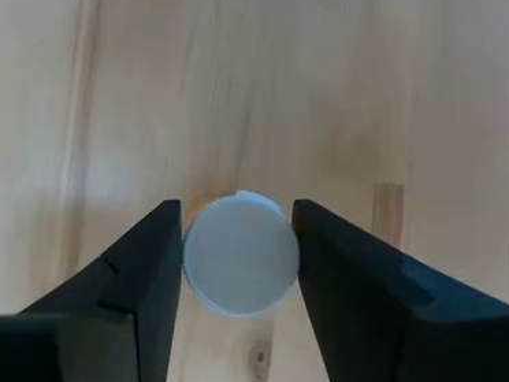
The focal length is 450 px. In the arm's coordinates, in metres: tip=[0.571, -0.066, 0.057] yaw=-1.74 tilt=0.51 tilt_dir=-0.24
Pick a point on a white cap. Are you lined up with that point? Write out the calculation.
White cap: pixel (240, 244)
Spot straight below the gripper: (248, 226)
Offset right in the picture ~ -0.003 m
Offset up in the picture ~ -0.004 m
Picture right, in the arm's axes = (cos(yaw), sin(yaw)) = (cos(-1.74), sin(-1.74)) = (-0.168, -0.986)
Picture up, in the arm's axes = (-sin(yaw), cos(yaw)) = (0.986, -0.168)
Move = offset right * picture right + offset up * picture up = -0.003 * (-0.168, -0.986) + (-0.004) * (0.986, -0.168) = (-0.003, 0.004) m
Target = tip + move = (0.571, -0.066) + (-0.003, 0.004) = (0.568, -0.062) m
Length of the move = sqrt((-0.003)**2 + 0.004**2) = 0.005 m
Lined up (within 0.02 m)? 0.005 < 0.02, so yes
